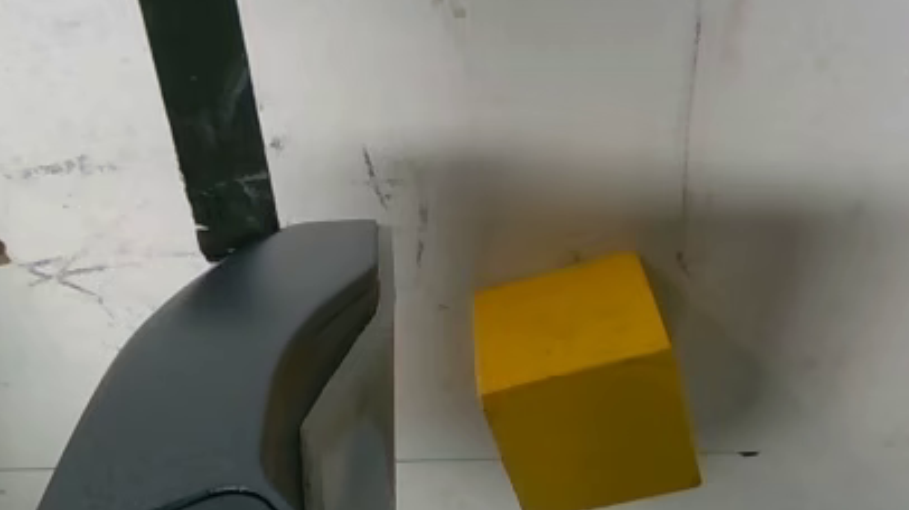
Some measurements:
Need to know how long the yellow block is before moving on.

53 mm

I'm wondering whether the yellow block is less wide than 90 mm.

yes

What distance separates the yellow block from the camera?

171 mm

